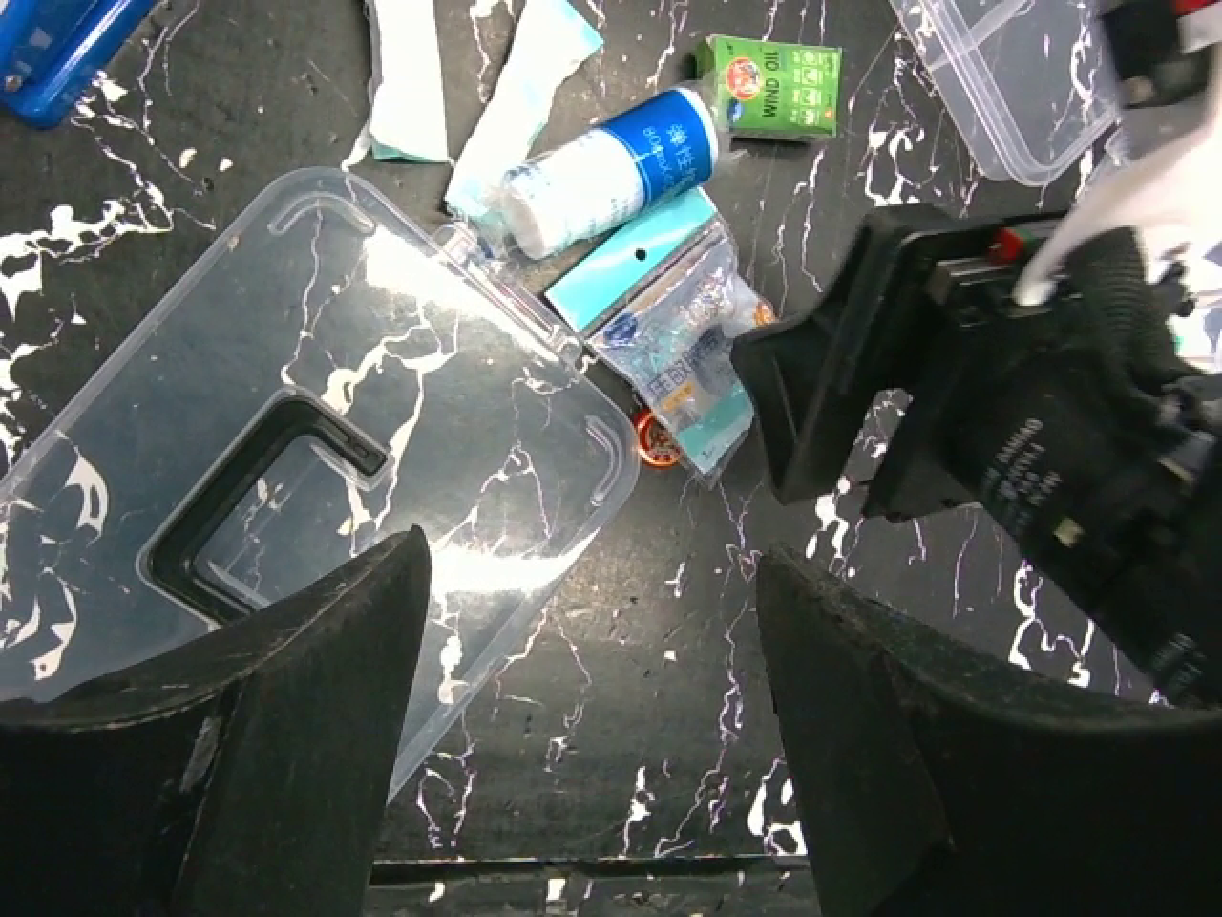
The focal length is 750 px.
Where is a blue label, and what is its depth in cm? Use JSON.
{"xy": [663, 132], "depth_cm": 26.5}
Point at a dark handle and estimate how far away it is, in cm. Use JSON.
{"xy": [294, 419], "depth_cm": 24.9}
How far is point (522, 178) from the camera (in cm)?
25.1
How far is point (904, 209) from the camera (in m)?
0.188
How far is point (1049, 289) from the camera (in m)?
0.176
